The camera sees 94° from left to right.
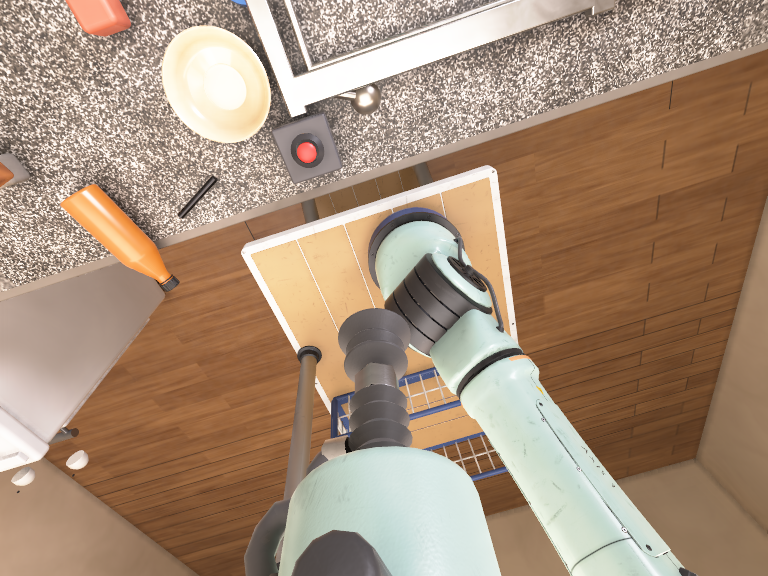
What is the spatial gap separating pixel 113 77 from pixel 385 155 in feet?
1.43

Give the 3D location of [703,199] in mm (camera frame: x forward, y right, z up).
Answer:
(1784, 1587, 440)

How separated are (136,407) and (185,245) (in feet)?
3.60

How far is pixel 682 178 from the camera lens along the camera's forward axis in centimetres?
171.5

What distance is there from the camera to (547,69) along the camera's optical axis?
1.997 feet

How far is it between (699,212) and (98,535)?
157.35 inches

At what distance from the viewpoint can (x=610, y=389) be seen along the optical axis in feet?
7.95

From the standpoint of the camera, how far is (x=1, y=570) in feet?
5.92

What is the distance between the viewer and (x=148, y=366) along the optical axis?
190.6 centimetres

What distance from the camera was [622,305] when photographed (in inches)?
81.37

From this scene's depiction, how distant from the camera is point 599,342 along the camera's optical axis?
219.3 cm

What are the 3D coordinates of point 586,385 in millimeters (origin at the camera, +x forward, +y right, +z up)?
(2375, 1339, -645)

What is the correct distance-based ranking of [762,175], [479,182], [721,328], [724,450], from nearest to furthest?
[479,182], [762,175], [721,328], [724,450]

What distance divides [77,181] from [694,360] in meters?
3.19

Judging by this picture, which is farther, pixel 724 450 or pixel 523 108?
pixel 724 450

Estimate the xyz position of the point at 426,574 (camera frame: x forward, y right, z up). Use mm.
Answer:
(51, 6, -40)

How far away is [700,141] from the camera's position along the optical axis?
1635 mm

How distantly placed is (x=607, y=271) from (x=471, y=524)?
2224 millimetres

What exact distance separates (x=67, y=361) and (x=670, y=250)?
267.5 centimetres

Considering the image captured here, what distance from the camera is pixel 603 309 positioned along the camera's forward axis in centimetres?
206.6

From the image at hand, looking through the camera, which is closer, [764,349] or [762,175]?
[762,175]

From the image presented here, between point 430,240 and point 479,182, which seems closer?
point 430,240

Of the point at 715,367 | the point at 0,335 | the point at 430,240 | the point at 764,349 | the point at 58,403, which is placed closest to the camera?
the point at 430,240
